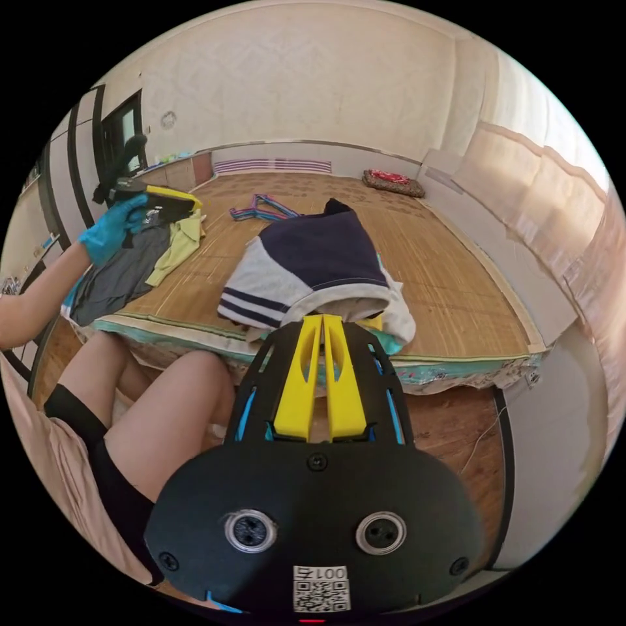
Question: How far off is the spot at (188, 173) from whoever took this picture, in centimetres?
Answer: 122.0 centimetres

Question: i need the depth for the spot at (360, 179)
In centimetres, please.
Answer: 159.0 centimetres

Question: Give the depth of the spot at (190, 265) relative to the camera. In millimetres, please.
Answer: 511 millimetres

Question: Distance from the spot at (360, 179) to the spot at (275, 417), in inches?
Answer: 86.7 inches

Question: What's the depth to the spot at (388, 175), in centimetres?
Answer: 141.8 centimetres

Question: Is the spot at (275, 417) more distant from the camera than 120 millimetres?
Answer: no

